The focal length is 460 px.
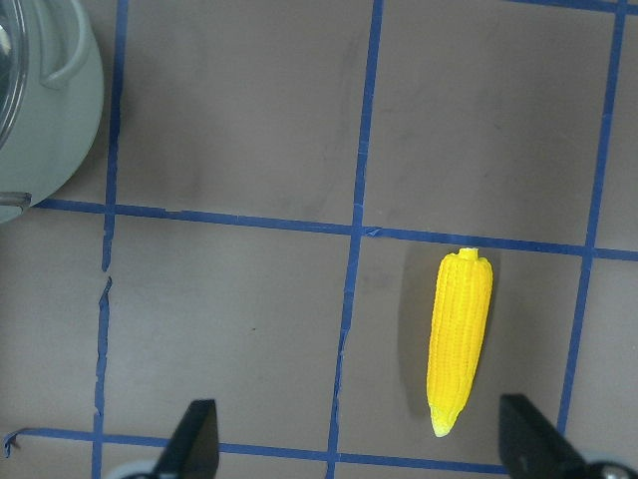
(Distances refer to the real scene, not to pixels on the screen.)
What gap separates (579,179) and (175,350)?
43.9 cm

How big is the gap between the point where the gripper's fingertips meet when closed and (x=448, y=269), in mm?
294

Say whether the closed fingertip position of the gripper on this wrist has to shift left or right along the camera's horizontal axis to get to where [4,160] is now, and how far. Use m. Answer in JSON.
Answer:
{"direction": "left", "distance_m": 0.237}

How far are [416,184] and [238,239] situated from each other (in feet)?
0.602

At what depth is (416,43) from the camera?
1.453 ft

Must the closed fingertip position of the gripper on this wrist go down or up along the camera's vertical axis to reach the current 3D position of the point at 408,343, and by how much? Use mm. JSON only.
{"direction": "down", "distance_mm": 47}

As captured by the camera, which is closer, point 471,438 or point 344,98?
point 344,98

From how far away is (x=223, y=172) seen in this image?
0.452m

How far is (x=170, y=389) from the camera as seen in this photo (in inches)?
18.60

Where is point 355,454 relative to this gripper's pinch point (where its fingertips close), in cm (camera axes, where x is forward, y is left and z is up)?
(32.2, -2.4, -16.5)

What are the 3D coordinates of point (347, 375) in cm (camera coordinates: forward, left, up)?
(47.4, -2.8, -13.8)

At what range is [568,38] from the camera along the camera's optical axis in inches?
17.49

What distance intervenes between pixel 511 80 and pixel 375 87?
0.133 m

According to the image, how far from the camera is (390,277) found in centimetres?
46.5

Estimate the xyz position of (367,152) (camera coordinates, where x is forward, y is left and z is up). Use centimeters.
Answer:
(45.2, -4.6, 8.7)

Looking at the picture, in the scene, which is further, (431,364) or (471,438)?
(471,438)

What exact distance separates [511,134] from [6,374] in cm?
56.1

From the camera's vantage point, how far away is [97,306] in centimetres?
46.3

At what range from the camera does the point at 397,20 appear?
1.445ft

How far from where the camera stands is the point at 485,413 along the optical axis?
0.481 m

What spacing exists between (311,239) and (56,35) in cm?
26.6

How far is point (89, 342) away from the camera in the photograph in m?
0.467

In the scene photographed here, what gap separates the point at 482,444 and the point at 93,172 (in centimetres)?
48.3

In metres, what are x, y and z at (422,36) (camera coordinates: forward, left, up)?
(0.442, -0.097, 0.196)
